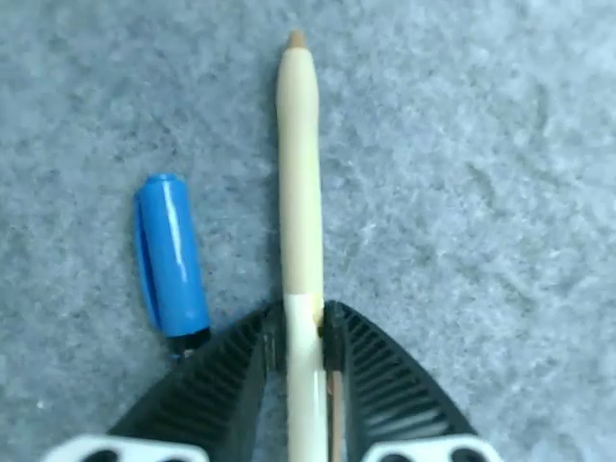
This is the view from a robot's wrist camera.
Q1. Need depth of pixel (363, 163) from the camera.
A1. It's about 13 cm away.

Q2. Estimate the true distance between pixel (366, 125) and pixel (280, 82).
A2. Around 3 cm, point to point.

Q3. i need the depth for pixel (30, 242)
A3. 13 cm, roughly.

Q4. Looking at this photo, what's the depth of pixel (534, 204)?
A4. Close to 13 cm.

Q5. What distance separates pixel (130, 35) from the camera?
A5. Maybe 12 cm.

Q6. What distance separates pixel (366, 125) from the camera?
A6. Approximately 13 cm.

